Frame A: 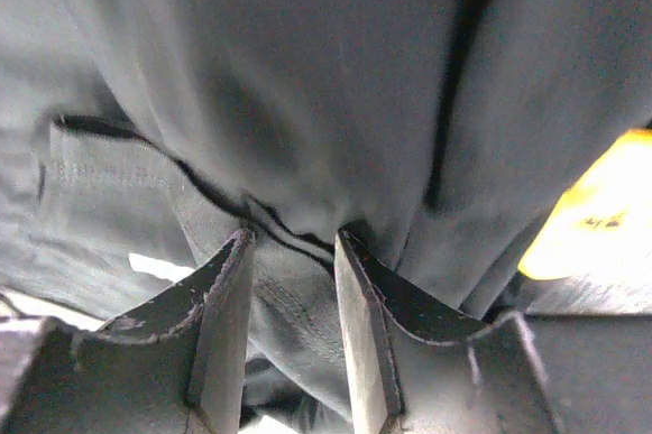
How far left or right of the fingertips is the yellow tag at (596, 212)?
7.9cm right.

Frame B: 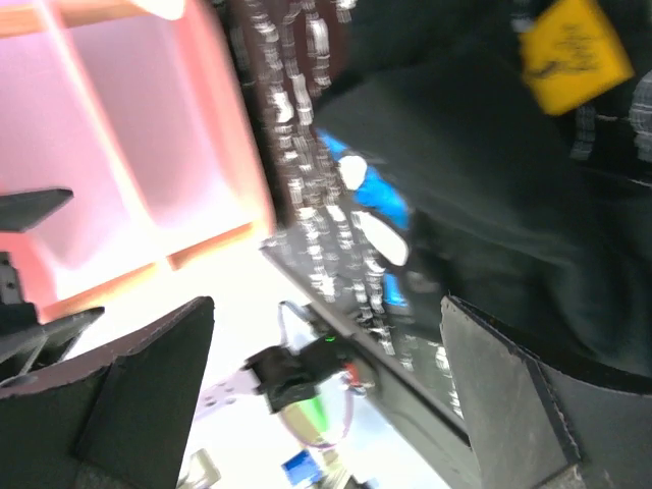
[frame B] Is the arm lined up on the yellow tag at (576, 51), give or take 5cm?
no

